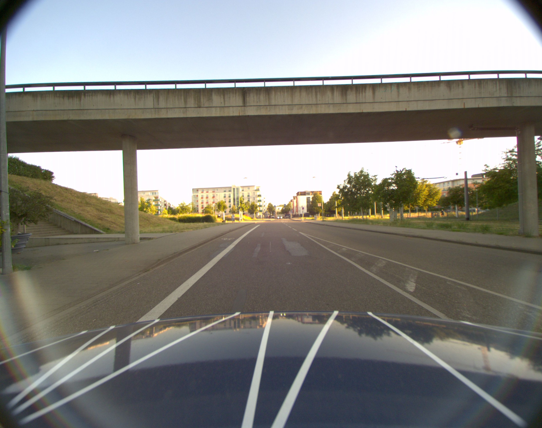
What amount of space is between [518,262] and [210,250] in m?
11.1

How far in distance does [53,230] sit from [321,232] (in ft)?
66.5

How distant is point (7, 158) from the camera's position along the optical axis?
17.1m

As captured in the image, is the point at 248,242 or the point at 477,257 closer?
the point at 477,257

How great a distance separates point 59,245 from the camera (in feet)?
36.9

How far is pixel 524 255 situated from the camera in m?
6.97

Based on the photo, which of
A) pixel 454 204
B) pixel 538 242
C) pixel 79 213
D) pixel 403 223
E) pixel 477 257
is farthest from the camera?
pixel 454 204

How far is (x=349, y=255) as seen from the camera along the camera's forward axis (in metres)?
7.36

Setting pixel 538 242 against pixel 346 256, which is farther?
pixel 538 242

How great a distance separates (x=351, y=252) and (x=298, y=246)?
2.54 m

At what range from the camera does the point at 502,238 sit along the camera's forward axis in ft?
32.8

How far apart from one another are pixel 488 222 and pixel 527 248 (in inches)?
743

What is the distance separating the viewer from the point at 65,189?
2061 cm

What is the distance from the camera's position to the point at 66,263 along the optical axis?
6.53 meters

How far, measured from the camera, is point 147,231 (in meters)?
17.0

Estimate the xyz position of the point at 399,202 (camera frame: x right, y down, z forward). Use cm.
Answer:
(1420, -155, 2129)

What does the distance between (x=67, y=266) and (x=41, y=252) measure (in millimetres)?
5341

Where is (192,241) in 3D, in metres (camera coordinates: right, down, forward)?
(-4.60, 1.46, 11.02)

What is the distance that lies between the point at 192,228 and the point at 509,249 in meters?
21.7

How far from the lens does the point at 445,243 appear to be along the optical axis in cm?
983

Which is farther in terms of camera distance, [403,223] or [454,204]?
[454,204]

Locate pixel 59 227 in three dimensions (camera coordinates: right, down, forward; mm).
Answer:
(-16054, 844, 14358)

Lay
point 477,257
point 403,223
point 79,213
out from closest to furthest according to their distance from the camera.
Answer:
1. point 477,257
2. point 79,213
3. point 403,223
